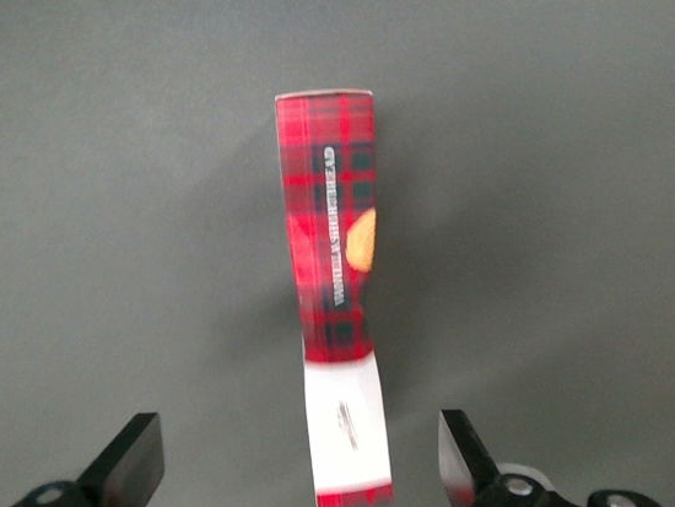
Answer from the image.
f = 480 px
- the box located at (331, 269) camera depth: 0.22 m.
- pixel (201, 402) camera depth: 0.33 m.
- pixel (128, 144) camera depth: 0.29 m.
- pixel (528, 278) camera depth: 0.34 m.
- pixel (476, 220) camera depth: 0.32 m.
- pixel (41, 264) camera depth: 0.30 m.
